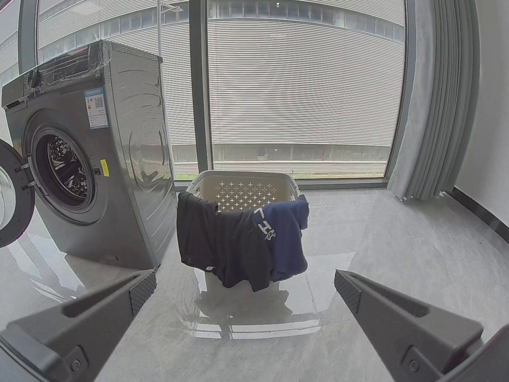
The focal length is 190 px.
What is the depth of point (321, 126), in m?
1.249
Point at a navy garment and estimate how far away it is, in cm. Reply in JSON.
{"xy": [282, 220], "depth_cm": 53.4}
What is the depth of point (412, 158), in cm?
101.6
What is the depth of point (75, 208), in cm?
58.8
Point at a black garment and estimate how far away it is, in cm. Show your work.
Location: (226, 245)
Edge pixels: (176, 231), (271, 257)
Apparent size = √((271 - 176)² + (257 - 231)²) = 98 px
Physical size ≈ 30.4 cm
Depth = focal length × physical size / apparent size = 190 × 30.4 / 98 = 58.9 cm
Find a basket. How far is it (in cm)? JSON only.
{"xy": [233, 188], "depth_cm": 81.7}
